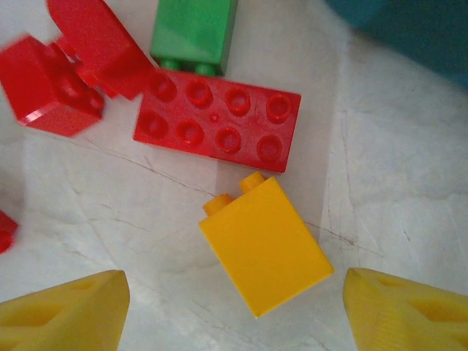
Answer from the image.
<question>If a sheet were pulled sideways across the picture so it covered the green brick at 194,33 before the yellow brick at 265,245, which side would it come from, right or left?</question>
<answer>left</answer>
<question>To get the yellow brick at 265,245 sliding toward the green brick at 194,33, which side of it do I hit, right or left, camera view?</question>
<answer>right</answer>
<question>Ranking the objects by how close they appear to the image's bottom edge, closest first, does the green brick at 194,33 rank above the yellow brick at 265,245?</question>
<answer>no</answer>
